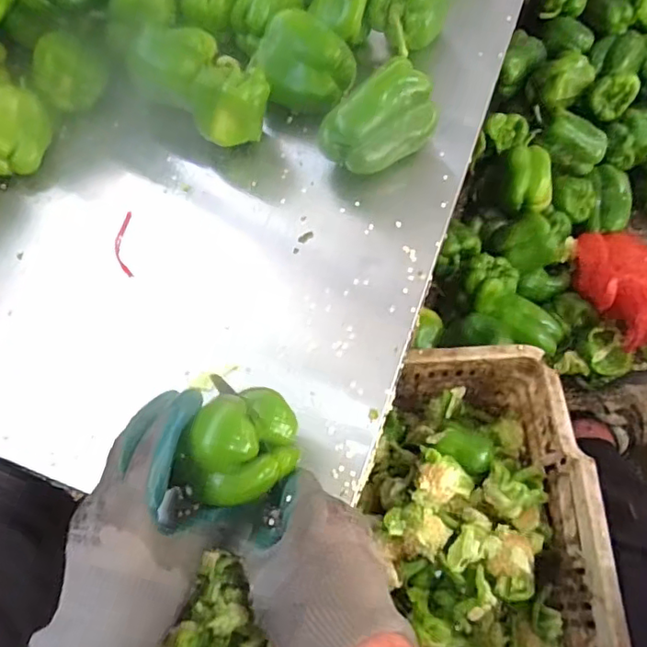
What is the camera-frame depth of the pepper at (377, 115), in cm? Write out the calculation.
Opposite edges: (334, 162), (429, 78)
Real size across the line of sight ~ 12.8 cm
Size in pixels = sqrt((429 - 334)**2 + (162 - 78)**2) = 127 px
Focal length ~ 580 px
Distance from the camera = focal length * real size / size in pixels = 580 * 12.8 / 127 = 58.5 cm
